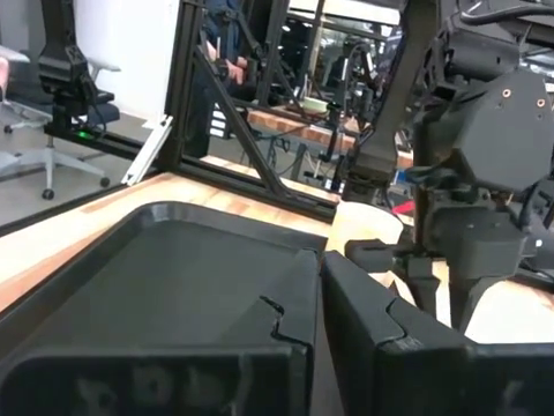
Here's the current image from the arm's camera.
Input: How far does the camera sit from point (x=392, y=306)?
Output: Around 7.0 cm.
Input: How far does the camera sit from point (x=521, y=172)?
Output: Around 23.9 cm.
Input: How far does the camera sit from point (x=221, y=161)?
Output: Around 84.7 cm.
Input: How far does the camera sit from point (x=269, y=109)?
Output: Around 184.9 cm.
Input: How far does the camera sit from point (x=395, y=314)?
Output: Around 6.7 cm.
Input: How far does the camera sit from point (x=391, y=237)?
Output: Around 43.7 cm.
